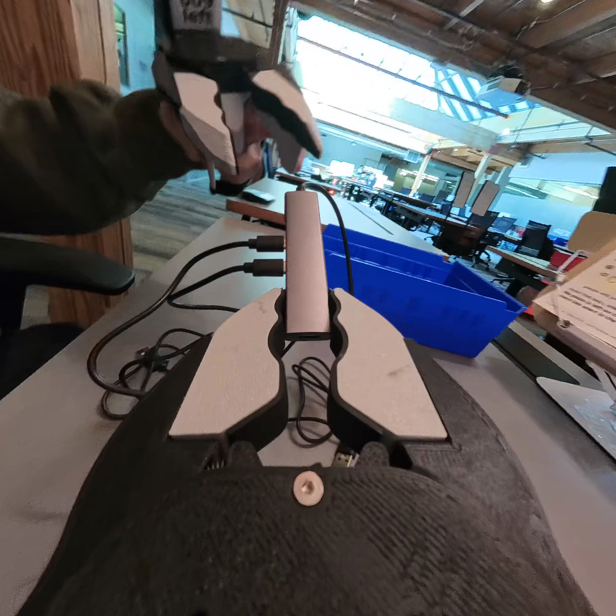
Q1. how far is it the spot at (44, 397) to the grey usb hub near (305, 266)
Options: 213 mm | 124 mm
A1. 213 mm

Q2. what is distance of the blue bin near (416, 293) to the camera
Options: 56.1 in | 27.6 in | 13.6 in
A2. 13.6 in

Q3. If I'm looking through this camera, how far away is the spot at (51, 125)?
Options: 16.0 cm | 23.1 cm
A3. 23.1 cm

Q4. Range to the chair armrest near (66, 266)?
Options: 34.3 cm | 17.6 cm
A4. 34.3 cm

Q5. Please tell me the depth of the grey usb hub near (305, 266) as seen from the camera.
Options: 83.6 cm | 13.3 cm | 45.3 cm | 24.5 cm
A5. 13.3 cm

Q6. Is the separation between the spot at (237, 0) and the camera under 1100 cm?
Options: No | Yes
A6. Yes

